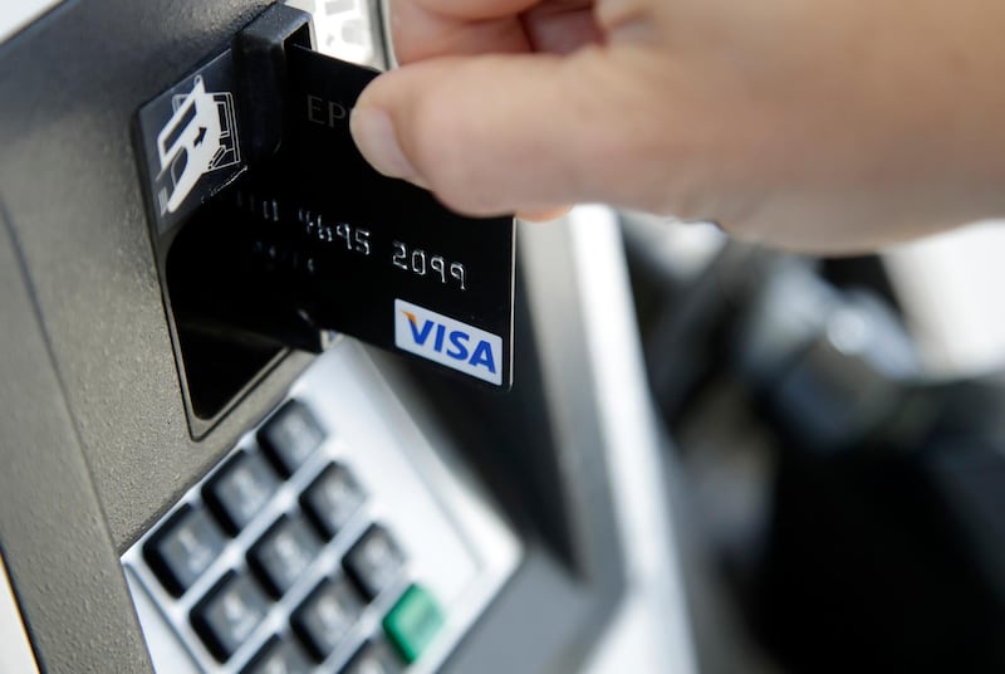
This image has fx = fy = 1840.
the green button at pixel (413,623) depth from viewpoint: 34.1 cm
depth of the keypad button at pixel (184,548): 30.0 cm
the spot at pixel (18,435) distance to camera: 24.7 cm
camera range to the spot at pixel (586,177): 24.9 cm
